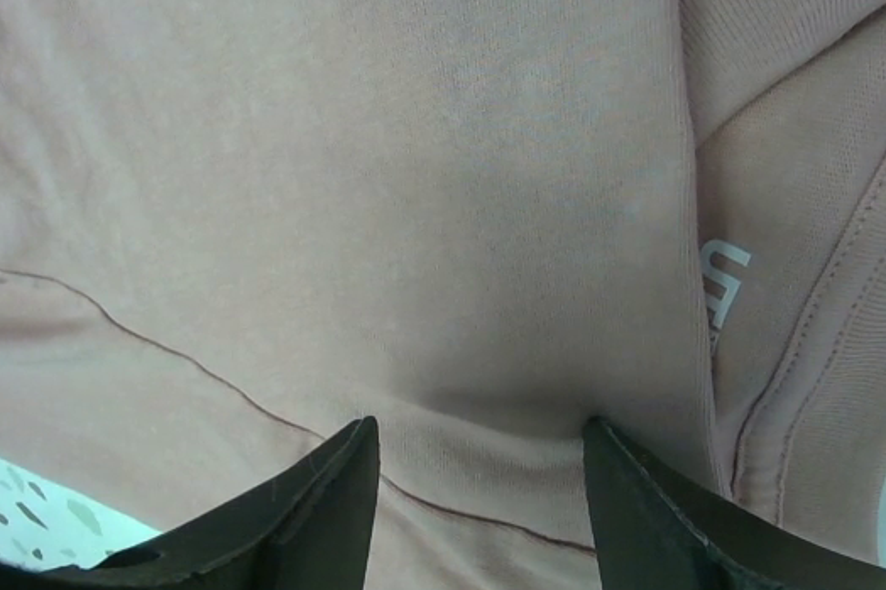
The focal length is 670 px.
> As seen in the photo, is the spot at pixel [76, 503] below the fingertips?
Yes
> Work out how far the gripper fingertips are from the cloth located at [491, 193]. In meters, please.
About 0.054 m
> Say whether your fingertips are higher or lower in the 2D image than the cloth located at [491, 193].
Lower
